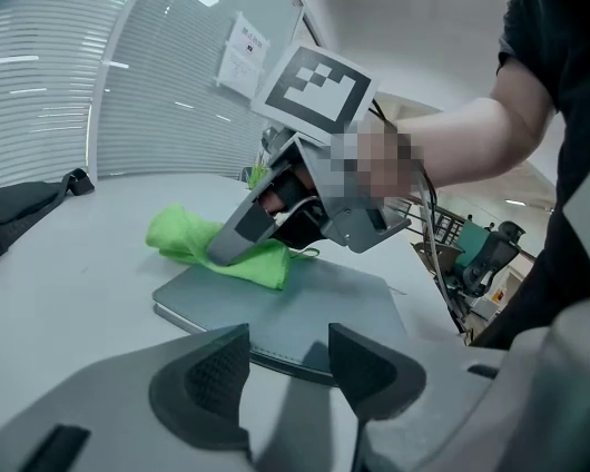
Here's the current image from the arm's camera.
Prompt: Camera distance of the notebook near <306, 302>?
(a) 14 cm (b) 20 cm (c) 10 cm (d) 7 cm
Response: (a) 14 cm

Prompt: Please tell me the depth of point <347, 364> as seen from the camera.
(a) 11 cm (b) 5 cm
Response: (b) 5 cm

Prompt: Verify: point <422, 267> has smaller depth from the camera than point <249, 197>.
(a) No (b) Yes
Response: (a) No

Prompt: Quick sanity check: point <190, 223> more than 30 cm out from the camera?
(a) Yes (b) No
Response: (b) No

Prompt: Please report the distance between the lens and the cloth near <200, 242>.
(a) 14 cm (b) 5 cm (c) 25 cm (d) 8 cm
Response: (a) 14 cm

